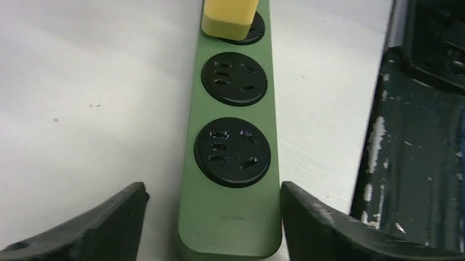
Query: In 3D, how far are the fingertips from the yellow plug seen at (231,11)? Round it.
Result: 9 centimeters
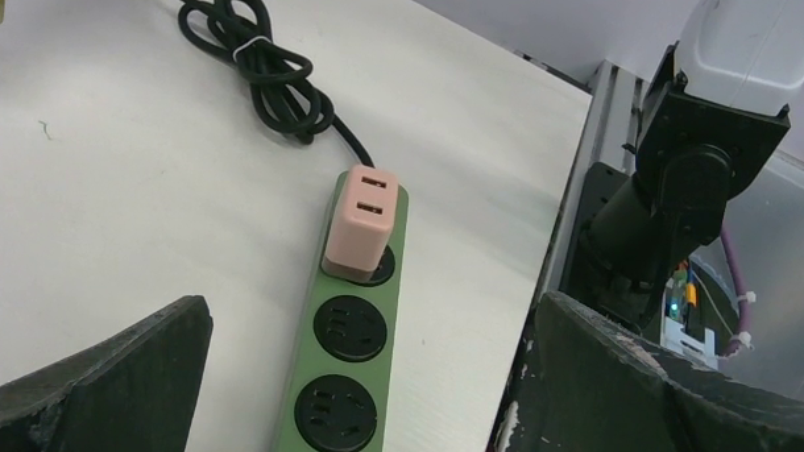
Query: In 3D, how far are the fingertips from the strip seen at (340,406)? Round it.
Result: 12 centimeters
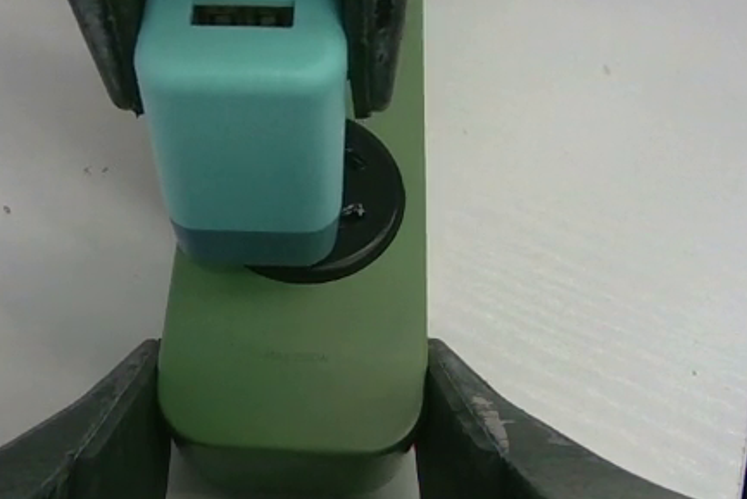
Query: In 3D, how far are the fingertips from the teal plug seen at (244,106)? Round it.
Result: 7 centimeters
